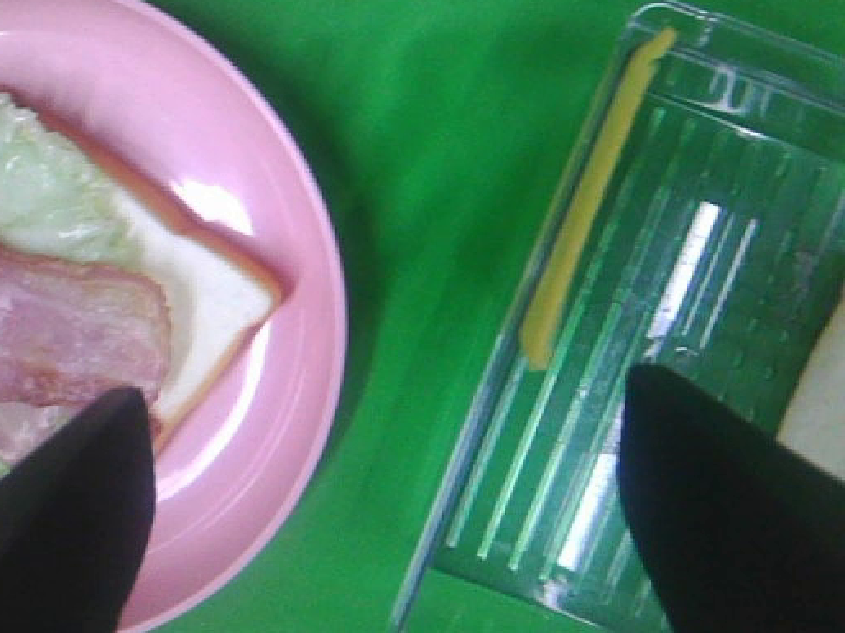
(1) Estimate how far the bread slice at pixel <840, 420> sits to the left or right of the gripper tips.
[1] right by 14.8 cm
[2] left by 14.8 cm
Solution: [1] right by 14.8 cm
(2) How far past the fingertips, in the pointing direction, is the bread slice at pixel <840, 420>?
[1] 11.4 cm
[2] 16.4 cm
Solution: [1] 11.4 cm
